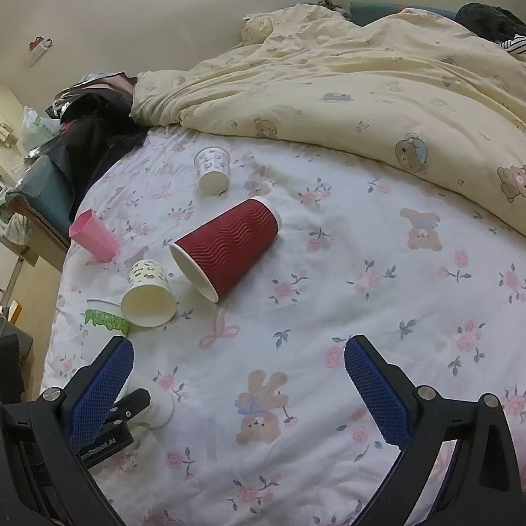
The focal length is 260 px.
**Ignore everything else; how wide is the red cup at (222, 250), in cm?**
Around 7.3 cm across.

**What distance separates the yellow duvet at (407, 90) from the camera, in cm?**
Its depth is about 32.0 cm.

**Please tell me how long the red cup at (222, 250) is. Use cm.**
It comes to about 14.2 cm.

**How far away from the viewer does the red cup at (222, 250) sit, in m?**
0.288 m or so.

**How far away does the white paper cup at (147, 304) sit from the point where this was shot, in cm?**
I'd say 31.5 cm.

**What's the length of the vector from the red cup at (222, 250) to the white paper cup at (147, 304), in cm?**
Looks like 11.9 cm.

